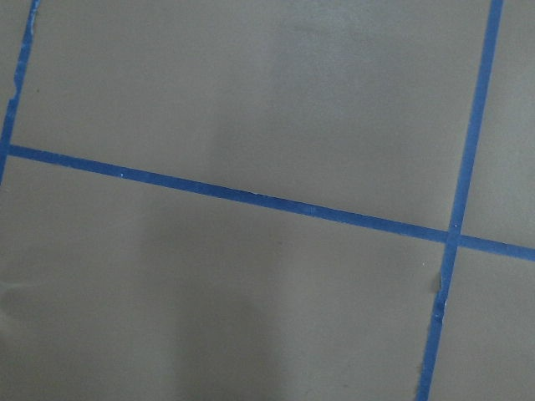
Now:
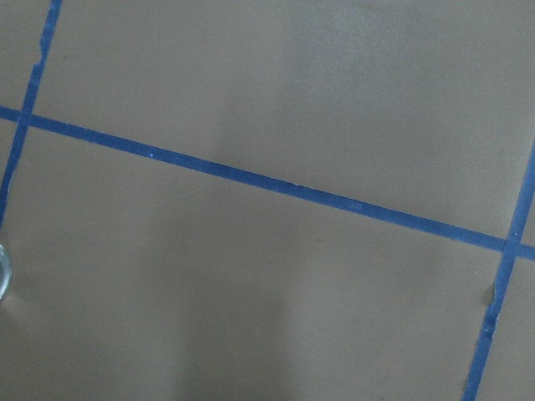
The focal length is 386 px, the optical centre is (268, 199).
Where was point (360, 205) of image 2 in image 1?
[315, 208]
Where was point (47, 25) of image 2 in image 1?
[19, 62]
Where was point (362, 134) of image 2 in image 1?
[312, 145]
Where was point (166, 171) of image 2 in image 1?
[136, 189]
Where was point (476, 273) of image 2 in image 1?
[424, 264]
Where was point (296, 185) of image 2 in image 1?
[255, 194]
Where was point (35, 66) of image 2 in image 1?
[10, 100]
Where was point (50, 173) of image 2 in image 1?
[29, 197]
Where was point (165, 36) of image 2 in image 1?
[128, 66]
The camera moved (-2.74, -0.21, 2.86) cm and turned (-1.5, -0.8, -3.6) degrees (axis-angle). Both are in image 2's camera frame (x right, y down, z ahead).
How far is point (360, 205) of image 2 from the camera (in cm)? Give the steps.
Match in image 1: (315, 208)
Lens distortion: small
Without the rotation = (315, 208) rotated by (1.5, 0.8, 3.6) degrees = (320, 201)
Disparity in x = 320 - 360 = -40 px
Pixels from centre = 320 - 268 = 52 px
Depth = (focal length * move right - pixels from centre * move ahead) / disparity = (386 * (-2.74) - 52 * 2.86) / (-40) = (-1057.64 - 148.72) / (-40) = -1206.36 / (-40) = 30.2 cm
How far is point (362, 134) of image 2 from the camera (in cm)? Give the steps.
Match in image 1: (312, 145)
Lens distortion: small
Without the rotation = (312, 145) rotated by (1.5, 0.8, 3.6) degrees = (321, 138)
Disparity in x = 321 - 362 = -41 px
Pixels from centre = 321 - 268 = 53 px
Depth = (focal length * move right - pixels from centre * move ahead) / disparity = (386 * (-2.74) - 53 * 2.86) / (-41) = (-1057.64 - 151.58) / (-41) = -1209.22 / (-41) = 29.5 cm
